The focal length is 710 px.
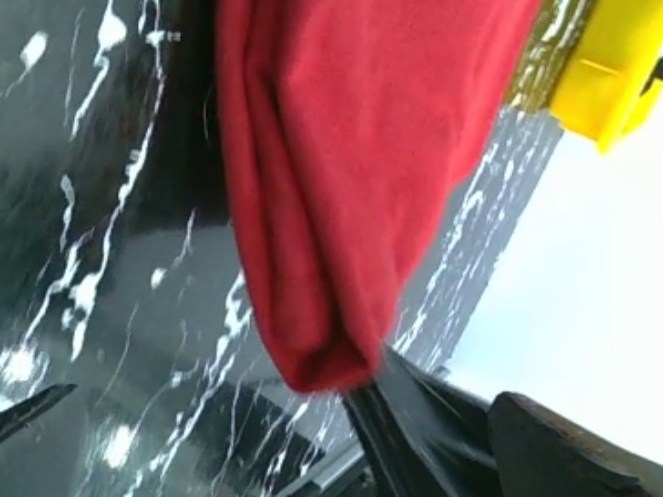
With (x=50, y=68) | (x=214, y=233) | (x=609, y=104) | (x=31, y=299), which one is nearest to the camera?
(x=50, y=68)

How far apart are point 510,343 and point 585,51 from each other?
0.392 metres

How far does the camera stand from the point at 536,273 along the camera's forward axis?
0.853 m

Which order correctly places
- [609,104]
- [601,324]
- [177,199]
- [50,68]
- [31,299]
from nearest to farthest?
[50,68] → [31,299] → [177,199] → [609,104] → [601,324]

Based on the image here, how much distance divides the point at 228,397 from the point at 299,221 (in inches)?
5.53

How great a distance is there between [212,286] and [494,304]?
673 mm

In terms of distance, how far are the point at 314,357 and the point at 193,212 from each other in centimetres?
5.9

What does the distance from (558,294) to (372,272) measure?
0.678 m

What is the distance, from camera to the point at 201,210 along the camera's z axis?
224 mm

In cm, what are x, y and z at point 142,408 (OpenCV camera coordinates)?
(-6.8, 5.7, 24.8)

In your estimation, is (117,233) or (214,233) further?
(214,233)

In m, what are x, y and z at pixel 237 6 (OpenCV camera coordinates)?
(-0.023, -0.058, 0.175)

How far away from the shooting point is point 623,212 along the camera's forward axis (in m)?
0.809

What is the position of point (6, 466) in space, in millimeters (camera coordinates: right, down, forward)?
(-50, 34, 104)

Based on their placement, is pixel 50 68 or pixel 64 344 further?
pixel 64 344

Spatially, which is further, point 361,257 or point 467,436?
point 467,436

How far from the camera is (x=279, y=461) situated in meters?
0.432

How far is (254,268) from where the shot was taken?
0.679 feet

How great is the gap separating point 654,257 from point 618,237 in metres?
0.044

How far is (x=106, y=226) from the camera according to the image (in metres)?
0.187

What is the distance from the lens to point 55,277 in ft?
0.583

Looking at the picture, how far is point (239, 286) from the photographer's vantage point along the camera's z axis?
10.69 inches

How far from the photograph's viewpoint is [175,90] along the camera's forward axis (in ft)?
0.613
